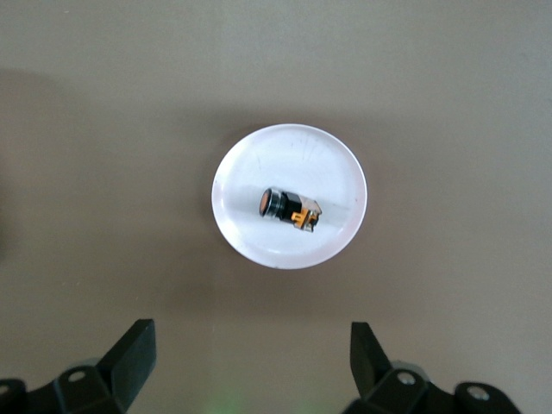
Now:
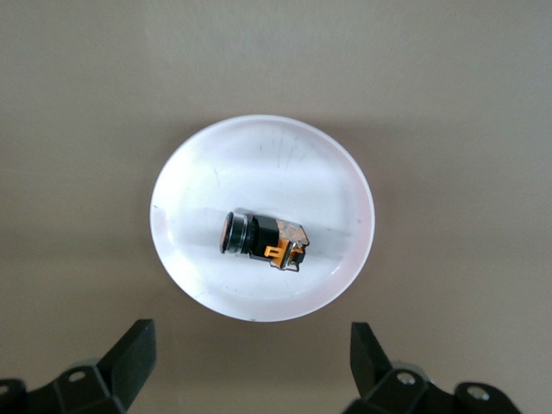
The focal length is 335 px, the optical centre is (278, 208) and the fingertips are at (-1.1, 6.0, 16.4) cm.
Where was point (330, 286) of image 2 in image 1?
[332, 245]
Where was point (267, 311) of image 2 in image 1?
[287, 261]
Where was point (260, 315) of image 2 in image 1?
[281, 263]
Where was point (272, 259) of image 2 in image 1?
[296, 222]
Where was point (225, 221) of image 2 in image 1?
[264, 194]
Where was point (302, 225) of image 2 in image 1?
[316, 200]
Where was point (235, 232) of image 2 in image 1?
[273, 202]
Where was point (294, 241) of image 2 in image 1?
[312, 210]
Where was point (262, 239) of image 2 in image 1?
[290, 207]
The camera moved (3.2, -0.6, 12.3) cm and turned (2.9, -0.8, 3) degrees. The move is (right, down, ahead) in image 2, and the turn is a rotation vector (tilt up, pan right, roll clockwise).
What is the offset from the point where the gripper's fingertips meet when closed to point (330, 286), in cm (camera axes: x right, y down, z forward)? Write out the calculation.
Same point in image 1: (332, 245)
Lens distortion: small
Corrected for the turn = (332, 245) rotated by (-2.9, 0.8, -3) degrees = (340, 259)
Disparity in y = 259 - 286 = -27 px
Pixels from centre = 259 - 208 = 51 px
Depth = (focal length * move down - pixels from centre * move ahead) / disparity = (335 * (-0.6) - 51 * 12.3) / (-27) = (-201 - 627.3) / (-27) = -828.3 / (-27) = 30.7 cm
Right of the camera = (x - centre x) * depth / focal length = (330 - 278) * 30.7 / 335 = 4.8 cm
Down from the camera = (y - centre y) * depth / focal length = (286 - 208) * 30.7 / 335 = 7.1 cm
Offset = (right, down, depth) - fingertips = (4.8, 7.1, 30.7) - (-1.1, 6.0, 16.4) = (5.9, 1.1, 14.3) cm
Would the fingertips close on that exact spot? no
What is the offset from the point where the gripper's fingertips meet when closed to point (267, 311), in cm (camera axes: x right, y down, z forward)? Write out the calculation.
Same point in image 1: (287, 261)
Lens distortion: small
Corrected for the turn = (287, 261) rotated by (-2.9, 0.8, -3) degrees = (295, 278)
Disparity in y = 278 - 311 = -33 px
Pixels from centre = 278 - 208 = 70 px
Depth = (focal length * move down - pixels from centre * move ahead) / disparity = (335 * (-0.6) - 70 * 12.3) / (-33) = (-201 - 861) / (-33) = -1062 / (-33) = 32.2 cm
Right of the camera = (x - centre x) * depth / focal length = (267 - 278) * 32.2 / 335 = -1.1 cm
Down from the camera = (y - centre y) * depth / focal length = (311 - 208) * 32.2 / 335 = 9.9 cm
Offset = (right, down, depth) - fingertips = (-1.1, 9.9, 32.2) - (-1.1, 6.0, 16.4) = (0.0, 3.9, 15.8) cm
Would the fingertips close on that exact spot? no
